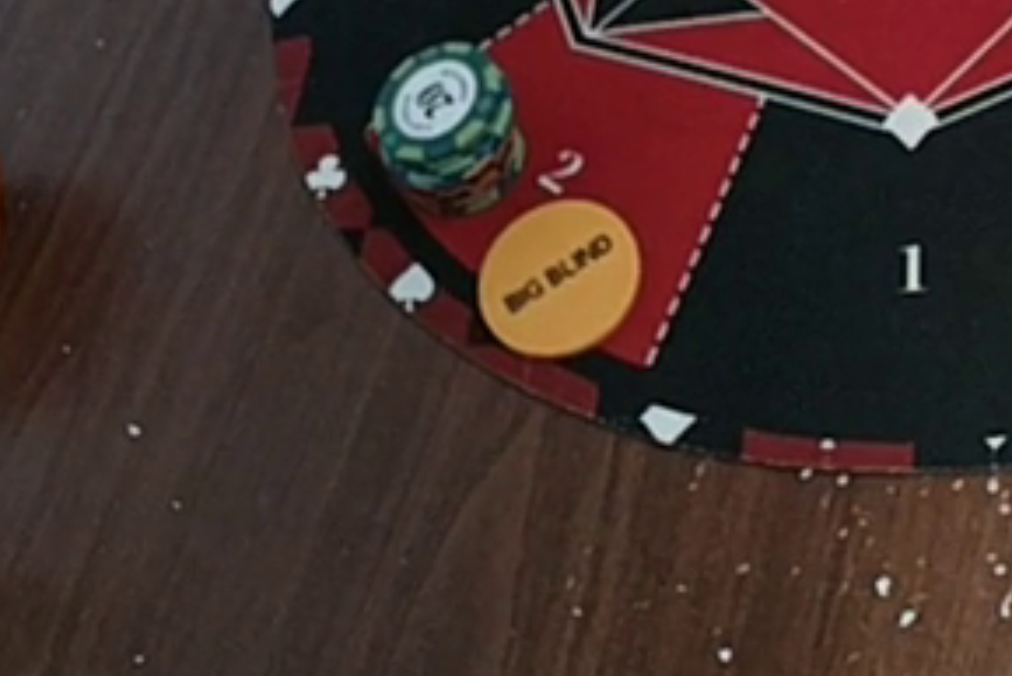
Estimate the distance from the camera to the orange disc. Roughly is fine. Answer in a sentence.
It's roughly 334mm from the lens.

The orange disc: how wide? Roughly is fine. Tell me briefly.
Probably around 47mm.

